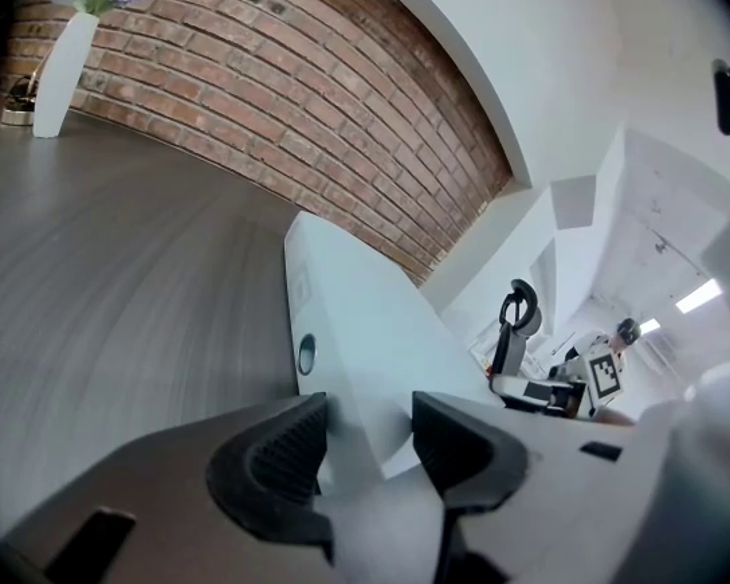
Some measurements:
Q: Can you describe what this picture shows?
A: A gripper with two black fingertips reaches toward a pale, smooth object with a round hole beside a dark grey surface, with a brick wall, a white vase and other robotic equipment in view.
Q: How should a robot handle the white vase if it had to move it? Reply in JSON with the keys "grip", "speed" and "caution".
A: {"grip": "gentle but secure, around the body", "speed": "slow", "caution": "keep it upright so it does not tip or break"}
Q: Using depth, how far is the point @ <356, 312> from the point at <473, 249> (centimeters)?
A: 91.1
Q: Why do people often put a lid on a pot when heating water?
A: A lid traps heat, so the water boils sooner.
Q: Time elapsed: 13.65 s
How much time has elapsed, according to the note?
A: The elapsed time is 13.65 seconds.
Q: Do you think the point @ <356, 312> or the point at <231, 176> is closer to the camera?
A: point @ <356, 312>
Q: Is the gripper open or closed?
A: The gripper is open, with a gap between its two fingertips.
